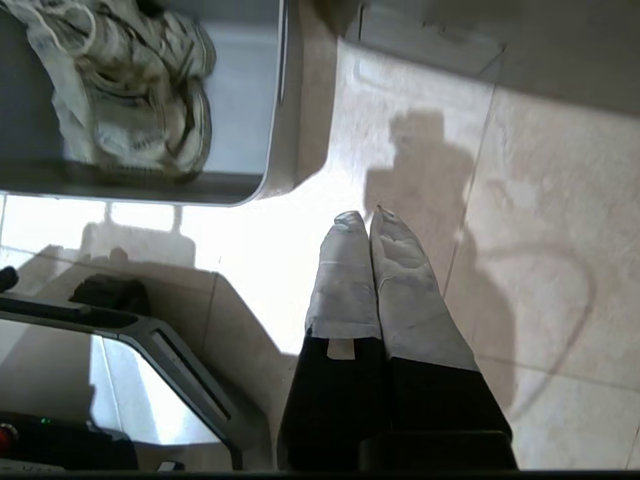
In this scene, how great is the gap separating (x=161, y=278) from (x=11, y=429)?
0.293 metres

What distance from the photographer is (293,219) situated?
0.687 metres

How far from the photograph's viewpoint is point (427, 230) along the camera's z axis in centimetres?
67.5

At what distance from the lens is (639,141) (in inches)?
25.59

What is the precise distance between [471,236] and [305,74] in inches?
14.28

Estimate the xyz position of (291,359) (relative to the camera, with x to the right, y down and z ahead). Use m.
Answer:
(-0.045, 0.193, 0.695)

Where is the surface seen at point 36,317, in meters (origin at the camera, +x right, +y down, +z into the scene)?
(-0.294, 0.080, 0.451)

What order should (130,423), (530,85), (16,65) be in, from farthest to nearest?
(530,85), (16,65), (130,423)

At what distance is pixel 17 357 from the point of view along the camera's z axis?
44.0 cm

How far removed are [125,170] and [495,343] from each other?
2.068 feet

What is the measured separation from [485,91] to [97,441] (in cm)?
68.7

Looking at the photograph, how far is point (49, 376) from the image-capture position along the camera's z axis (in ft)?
1.439

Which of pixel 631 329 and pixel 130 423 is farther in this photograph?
pixel 631 329

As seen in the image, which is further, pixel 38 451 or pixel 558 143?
pixel 558 143

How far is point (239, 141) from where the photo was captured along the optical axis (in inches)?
25.69

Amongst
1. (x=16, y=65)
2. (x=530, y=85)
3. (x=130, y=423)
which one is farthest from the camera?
(x=530, y=85)

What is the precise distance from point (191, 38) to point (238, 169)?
188 millimetres

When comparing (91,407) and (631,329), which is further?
(631,329)

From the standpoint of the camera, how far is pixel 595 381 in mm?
687

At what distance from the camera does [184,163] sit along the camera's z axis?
2.113 feet

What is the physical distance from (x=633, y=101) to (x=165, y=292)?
0.785 m

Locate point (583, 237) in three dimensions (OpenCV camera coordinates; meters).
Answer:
(0.424, -0.005, 0.672)

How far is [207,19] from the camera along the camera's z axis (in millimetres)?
584
